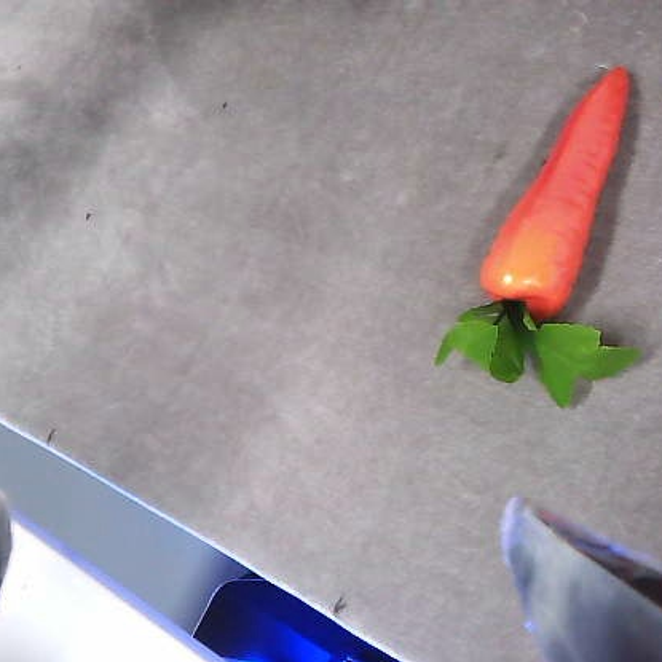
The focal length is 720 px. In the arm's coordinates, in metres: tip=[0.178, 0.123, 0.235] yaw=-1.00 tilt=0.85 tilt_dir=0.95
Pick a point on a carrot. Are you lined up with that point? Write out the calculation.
Carrot: pixel (554, 209)
Where the gripper would land if lowered straight down: (455, 620)
Error right in the image: about 0.069 m
Error up in the image: about 0.181 m
Image right, in the arm's axes = (cos(yaw), sin(yaw)) = (cos(-1.00), sin(-1.00)) = (0.540, -0.841)
Image up, in the arm's axes = (-sin(yaw), cos(yaw)) = (0.841, 0.540)
Move = error right * image right + error up * image up = 0.069 * (0.540, -0.841) + 0.181 * (0.841, 0.540) = (0.189, 0.040) m
New position = tip + move = (0.178, 0.123) + (0.189, 0.040) = (0.367, 0.163) m
Distance to move = sqrt(0.189^2 + 0.040^2) = 0.193 m
Lined up (within 0.02 m)? 0.193 >= 0.02, so no
